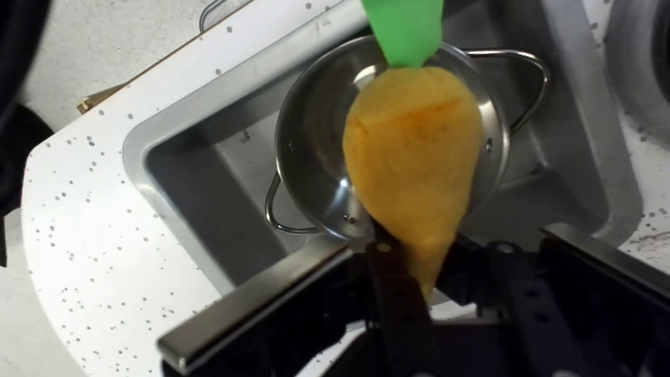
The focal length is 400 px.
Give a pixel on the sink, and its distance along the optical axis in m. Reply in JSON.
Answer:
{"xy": [194, 186], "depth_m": 0.272}

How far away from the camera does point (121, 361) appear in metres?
0.332

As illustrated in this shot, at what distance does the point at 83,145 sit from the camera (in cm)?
24.1

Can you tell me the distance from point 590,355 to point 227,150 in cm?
25.9

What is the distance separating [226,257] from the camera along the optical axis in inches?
11.05

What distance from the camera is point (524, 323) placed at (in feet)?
0.292

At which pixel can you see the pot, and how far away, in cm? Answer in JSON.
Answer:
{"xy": [320, 115], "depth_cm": 24.7}

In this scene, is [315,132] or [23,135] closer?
[315,132]

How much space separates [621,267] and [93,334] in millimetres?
359

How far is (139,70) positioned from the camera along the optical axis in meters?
0.794

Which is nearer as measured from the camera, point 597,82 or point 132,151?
point 597,82

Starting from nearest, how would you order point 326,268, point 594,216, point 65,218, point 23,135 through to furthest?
point 326,268
point 594,216
point 65,218
point 23,135

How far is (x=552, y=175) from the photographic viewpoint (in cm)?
24.1

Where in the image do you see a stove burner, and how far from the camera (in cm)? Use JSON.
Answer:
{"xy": [633, 71], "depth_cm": 17.4}

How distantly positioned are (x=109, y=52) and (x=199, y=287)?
702 millimetres

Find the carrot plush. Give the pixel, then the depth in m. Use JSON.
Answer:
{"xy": [413, 154], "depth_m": 0.128}

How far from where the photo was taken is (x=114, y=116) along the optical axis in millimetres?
229

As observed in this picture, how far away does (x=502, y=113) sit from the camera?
203 mm

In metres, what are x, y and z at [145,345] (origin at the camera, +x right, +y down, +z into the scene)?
(-0.151, 0.125, 0.319)

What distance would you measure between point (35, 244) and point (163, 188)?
0.401 feet

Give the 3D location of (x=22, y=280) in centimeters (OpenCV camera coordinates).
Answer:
(-87.9, 26.0, 112.3)
